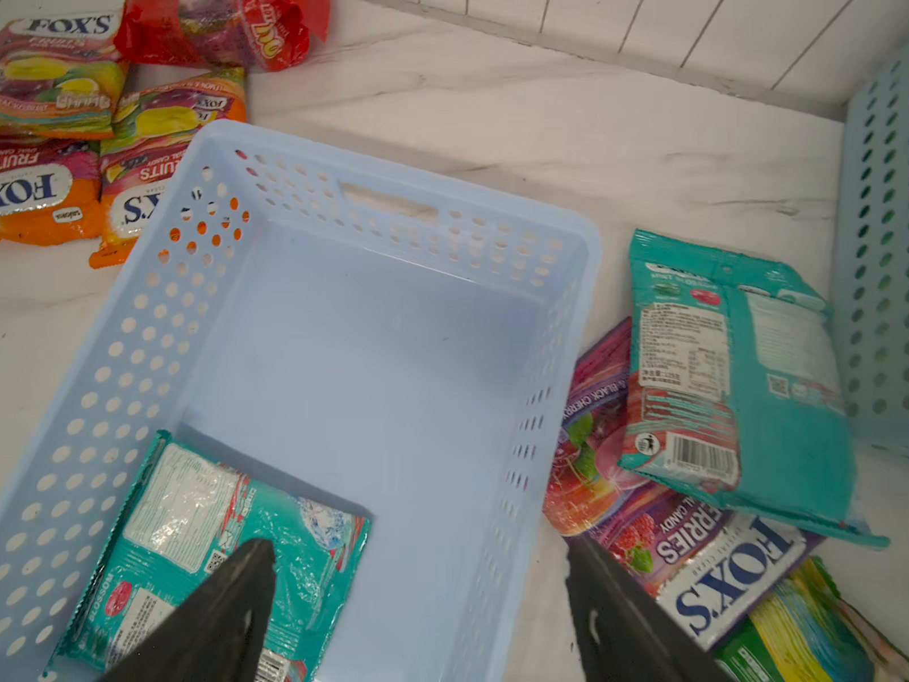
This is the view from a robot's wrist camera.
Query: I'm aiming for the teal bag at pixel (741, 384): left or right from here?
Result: Going by the photo, right.
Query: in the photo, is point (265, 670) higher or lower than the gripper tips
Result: Point (265, 670) is lower in the photo.
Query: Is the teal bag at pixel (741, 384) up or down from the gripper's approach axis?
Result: Move down.
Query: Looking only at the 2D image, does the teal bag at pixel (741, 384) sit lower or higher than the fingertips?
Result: In the 2D image, the teal bag at pixel (741, 384) appears higher than the fingertips.
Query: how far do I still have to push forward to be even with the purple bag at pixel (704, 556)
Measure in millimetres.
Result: Estimated 80 mm.
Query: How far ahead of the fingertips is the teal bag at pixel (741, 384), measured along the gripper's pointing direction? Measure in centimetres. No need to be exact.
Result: About 13 cm.
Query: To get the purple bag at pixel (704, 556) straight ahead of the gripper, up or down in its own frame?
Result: It's down.
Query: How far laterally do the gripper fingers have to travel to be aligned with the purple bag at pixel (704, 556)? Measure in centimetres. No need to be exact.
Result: Best guess: 16 cm to the right.
